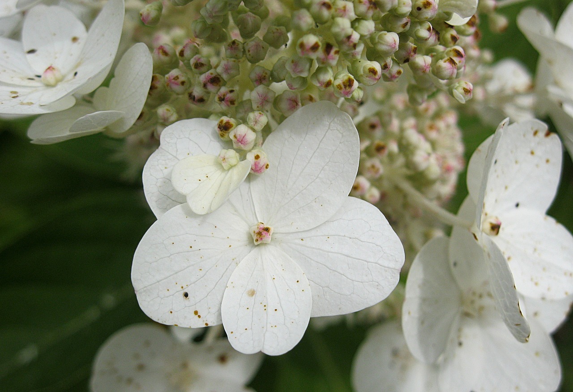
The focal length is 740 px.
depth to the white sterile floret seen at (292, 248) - 4 in
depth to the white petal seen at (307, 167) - 4 in
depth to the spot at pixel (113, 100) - 4 in
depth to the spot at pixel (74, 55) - 5 in
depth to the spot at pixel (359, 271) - 4 in
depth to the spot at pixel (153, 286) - 4 in
